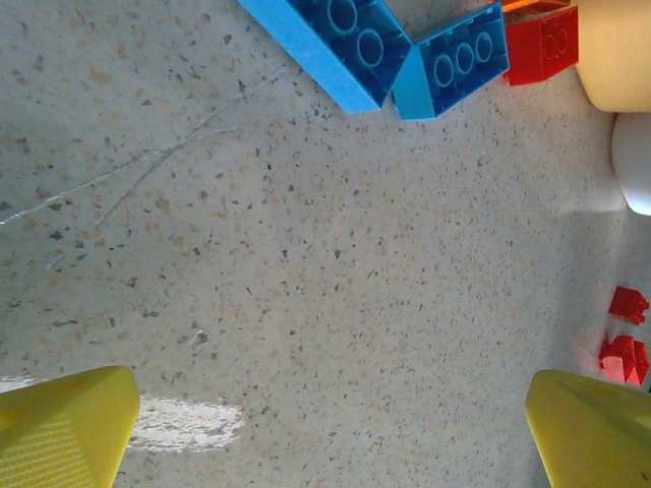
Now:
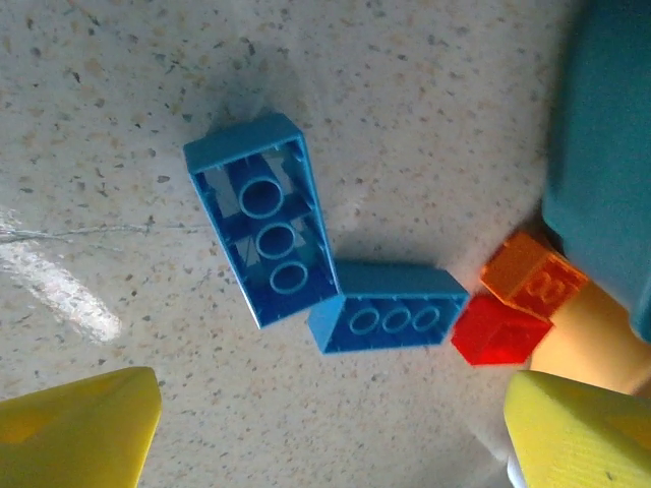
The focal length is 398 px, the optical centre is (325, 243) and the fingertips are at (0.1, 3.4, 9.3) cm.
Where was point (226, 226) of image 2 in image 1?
[304, 10]
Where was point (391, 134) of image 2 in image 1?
out of view
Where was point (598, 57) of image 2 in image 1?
out of view
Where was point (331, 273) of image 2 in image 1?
[396, 26]
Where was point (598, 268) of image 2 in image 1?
out of view
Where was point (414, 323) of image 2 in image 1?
[478, 56]
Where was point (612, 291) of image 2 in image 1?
out of view
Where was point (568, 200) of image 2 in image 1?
out of view
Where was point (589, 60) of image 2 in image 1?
out of view
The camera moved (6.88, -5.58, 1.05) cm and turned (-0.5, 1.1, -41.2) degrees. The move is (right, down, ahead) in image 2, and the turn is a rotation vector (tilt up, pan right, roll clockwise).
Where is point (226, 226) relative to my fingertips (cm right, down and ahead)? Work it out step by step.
Same point in image 1: (304, 10)
Lens distortion: small
Corrected for the turn = (304, 10) rotated by (0.5, -1.1, 41.2) degrees = (457, 48)
Shift in x = 457 - 226 = 231 px
Pixels from centre = 457 - 325 = 132 px
Depth = (focal length * move right - pixels from centre * move ahead) / shift = (398 * 6.88 - 132 * 1.05) / 231 = (2738.24 - 138.6) / 231 = 2599.64 / 231 = 11.3 cm
Right of the camera = (x - centre x) * depth / focal length = (226 - 325) * 11.3 / 398 = -2.8 cm
Down from the camera = (y - centre y) * depth / focal length = (226 - 243) * 11.3 / 398 = -0.5 cm
From the fingertips = (right, down, depth) - fingertips = (-2.8, -0.5, 11.3) - (0.1, 3.4, 9.3) = (-2.9, -3.9, 2.0) cm
Would closing now pinch that exact spot? no
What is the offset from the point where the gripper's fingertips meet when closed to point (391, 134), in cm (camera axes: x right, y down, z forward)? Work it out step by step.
Same point in image 1: out of view, so can't triangulate
Depth ~ 14.2 cm
Right of the camera = (x - centre x) * depth / focal length = (391 - 325) * 14.2 / 398 = 2.4 cm
Down from the camera = (y - centre y) * depth / focal length = (134 - 243) * 14.2 / 398 = -3.9 cm
From the fingertips = (right, down, depth) - fingertips = (2.4, -3.9, 14.2) - (0.1, 3.4, 9.3) = (2.3, -7.3, 4.9) cm
Would closing now pinch that exact spot? no
